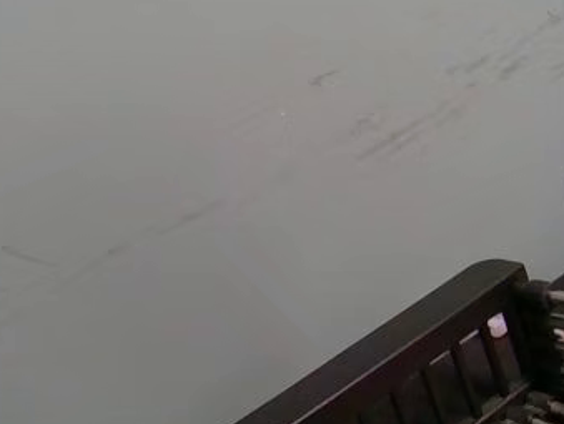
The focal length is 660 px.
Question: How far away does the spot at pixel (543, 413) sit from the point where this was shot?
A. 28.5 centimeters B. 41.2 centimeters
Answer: B. 41.2 centimeters

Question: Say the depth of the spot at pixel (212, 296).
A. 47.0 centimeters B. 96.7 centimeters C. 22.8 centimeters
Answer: A. 47.0 centimeters

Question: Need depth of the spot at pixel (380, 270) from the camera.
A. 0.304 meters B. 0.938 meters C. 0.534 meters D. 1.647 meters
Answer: C. 0.534 meters

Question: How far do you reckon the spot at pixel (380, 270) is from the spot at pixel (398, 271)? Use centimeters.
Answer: 1.8 centimeters.

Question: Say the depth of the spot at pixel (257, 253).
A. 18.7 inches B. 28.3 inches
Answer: A. 18.7 inches

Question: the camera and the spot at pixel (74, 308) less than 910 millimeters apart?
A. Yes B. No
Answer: A. Yes

